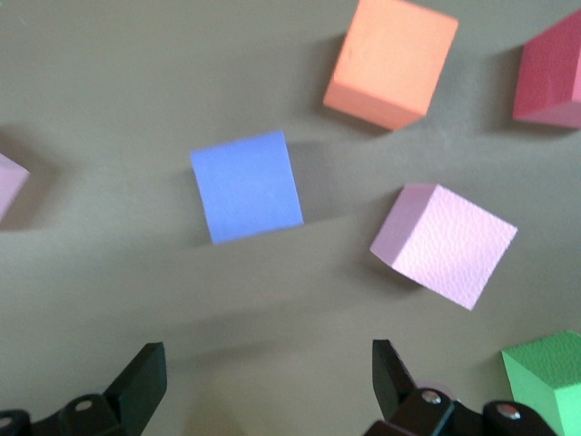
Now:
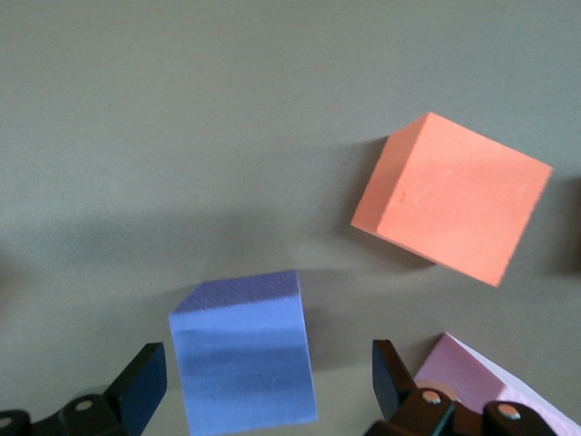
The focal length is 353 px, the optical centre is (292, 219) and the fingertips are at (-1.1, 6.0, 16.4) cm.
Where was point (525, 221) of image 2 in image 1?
[442, 64]
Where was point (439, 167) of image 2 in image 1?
[374, 28]
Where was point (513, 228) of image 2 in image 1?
[433, 69]
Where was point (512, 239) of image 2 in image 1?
[433, 78]
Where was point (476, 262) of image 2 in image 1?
[407, 96]
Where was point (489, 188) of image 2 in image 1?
[413, 40]
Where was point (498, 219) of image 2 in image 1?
[422, 63]
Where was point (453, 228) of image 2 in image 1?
[389, 72]
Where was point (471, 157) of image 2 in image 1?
[397, 18]
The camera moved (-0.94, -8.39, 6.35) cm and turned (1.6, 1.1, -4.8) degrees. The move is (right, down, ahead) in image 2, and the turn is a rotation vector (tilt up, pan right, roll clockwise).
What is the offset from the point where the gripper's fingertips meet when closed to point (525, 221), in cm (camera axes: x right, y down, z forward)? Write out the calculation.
In image 1: (442, 64)
Lens distortion: small
Without the rotation = (442, 64) rotated by (-1.6, -1.1, 4.8) degrees = (444, 89)
Shift in y = 89 - 221 = -132 px
Pixels from centre = 89 - 219 = -130 px
Depth = (focal length · move down - pixels from centre · move ahead) / shift = (353 · (-8.39) - (-130) · 6.35) / (-132) = (-2961.67 - (-825.5)) / (-132) = -2136.17 / (-132) = 16.2 cm
Right of the camera ≈ 10.9 cm
Down from the camera ≈ 0.1 cm
Offset = (right, down, depth) - fingertips = (10.9, 0.1, 16.2) - (-1.1, 6.0, 16.4) = (12.0, -5.9, -0.2) cm
Between the fingers? no
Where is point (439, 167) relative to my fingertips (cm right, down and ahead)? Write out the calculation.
In image 1: (374, 28)
Lens distortion: small
Without the rotation = (374, 28) rotated by (-1.6, -1.1, 4.8) degrees = (381, 48)
Shift in y = 48 - 167 = -119 px
Pixels from centre = 48 - 219 = -171 px
Depth = (focal length · move down - pixels from centre · move ahead) / shift = (353 · (-8.39) - (-171) · 6.35) / (-119) = (-2961.67 - (-1085.85)) / (-119) = -1875.82 / (-119) = 15.8 cm
Right of the camera = (x - centre x) · depth / focal length = (439 - 292) · 15.8 / 353 = 6.6 cm
Down from the camera = (y - centre y) · depth / focal length = (167 - 219) · 15.8 / 353 = -2.3 cm
Offset = (right, down, depth) - fingertips = (6.6, -2.3, 15.8) - (-1.1, 6.0, 16.4) = (7.7, -8.3, -0.6) cm
Between the fingers? no
